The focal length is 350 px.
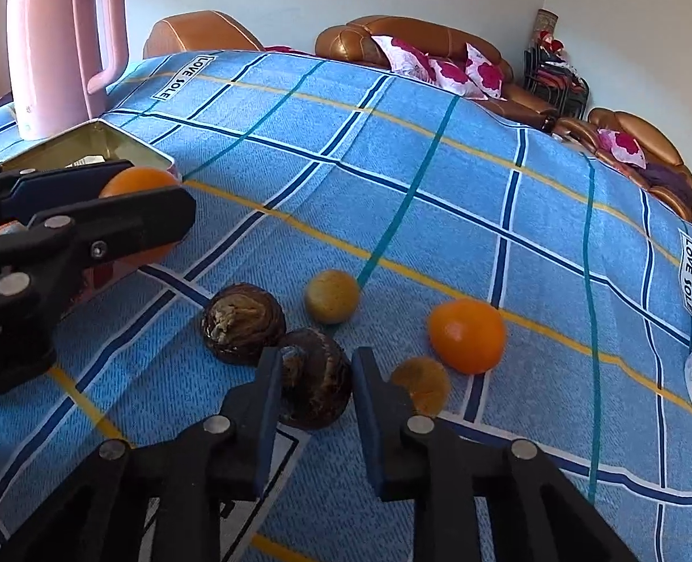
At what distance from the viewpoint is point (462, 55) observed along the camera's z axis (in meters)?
2.37

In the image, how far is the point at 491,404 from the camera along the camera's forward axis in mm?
147

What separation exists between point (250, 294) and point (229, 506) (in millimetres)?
88

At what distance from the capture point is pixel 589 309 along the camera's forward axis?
20.2 centimetres

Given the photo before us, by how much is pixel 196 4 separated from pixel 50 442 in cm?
240.7

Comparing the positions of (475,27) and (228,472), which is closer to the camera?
(228,472)

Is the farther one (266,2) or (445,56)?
(445,56)

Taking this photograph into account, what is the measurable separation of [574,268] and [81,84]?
0.55 m

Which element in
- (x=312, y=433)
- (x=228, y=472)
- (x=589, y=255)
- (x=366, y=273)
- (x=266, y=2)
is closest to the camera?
(x=228, y=472)

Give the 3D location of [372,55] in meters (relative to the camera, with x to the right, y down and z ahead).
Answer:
(0.205, -1.481, 1.944)

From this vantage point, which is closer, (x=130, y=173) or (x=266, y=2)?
(x=130, y=173)

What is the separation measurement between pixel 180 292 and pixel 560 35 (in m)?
4.64

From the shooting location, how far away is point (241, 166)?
254 mm

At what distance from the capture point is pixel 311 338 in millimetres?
128

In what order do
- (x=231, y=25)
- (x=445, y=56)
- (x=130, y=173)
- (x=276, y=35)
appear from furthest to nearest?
(x=445, y=56), (x=276, y=35), (x=231, y=25), (x=130, y=173)

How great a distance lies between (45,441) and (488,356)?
199mm

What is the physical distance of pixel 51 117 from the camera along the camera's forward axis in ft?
0.88

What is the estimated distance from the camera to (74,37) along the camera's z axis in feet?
0.76

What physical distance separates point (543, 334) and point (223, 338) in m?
0.17

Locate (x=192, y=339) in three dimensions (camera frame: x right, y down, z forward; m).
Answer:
(-0.069, 0.027, 0.146)

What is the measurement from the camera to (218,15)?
959mm

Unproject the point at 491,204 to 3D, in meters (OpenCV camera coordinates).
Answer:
(0.118, -0.059, 0.257)

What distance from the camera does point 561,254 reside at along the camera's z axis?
0.774 feet
